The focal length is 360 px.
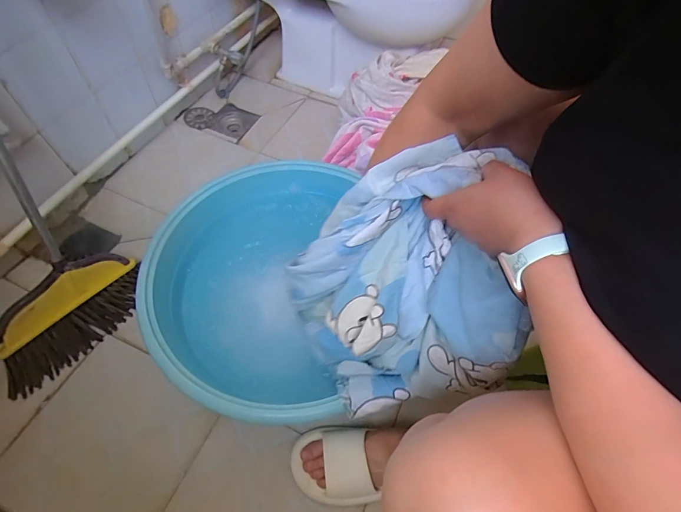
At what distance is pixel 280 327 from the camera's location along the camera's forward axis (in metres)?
0.752

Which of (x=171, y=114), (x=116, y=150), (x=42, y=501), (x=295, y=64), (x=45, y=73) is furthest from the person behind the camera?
(x=295, y=64)

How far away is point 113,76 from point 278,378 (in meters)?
0.790

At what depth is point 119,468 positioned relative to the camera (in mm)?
626

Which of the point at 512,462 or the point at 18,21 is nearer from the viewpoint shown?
the point at 512,462

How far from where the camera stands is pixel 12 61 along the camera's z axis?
2.201ft

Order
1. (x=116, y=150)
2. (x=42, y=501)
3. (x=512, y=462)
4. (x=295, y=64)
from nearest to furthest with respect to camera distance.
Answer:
1. (x=512, y=462)
2. (x=42, y=501)
3. (x=116, y=150)
4. (x=295, y=64)

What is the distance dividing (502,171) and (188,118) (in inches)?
41.19

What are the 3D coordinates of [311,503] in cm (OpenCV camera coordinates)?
(-4.8, 41.3, 60.9)

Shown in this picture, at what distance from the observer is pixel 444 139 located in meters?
0.390

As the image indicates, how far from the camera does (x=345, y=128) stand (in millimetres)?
933

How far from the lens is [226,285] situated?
2.532 feet

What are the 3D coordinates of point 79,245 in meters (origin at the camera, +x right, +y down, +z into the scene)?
(-0.614, -0.026, 0.856)

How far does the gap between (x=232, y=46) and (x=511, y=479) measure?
1373 mm

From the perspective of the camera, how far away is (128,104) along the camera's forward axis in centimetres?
92.8

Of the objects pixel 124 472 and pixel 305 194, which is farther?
pixel 305 194

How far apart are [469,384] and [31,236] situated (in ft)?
3.039

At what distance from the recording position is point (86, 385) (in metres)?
0.683

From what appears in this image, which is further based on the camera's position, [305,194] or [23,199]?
[305,194]

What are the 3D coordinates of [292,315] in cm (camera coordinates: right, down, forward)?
(-10.1, 12.5, 76.8)

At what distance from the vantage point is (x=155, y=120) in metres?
1.009

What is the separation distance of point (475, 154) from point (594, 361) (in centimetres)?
24.2

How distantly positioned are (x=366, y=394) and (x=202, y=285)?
0.428 meters
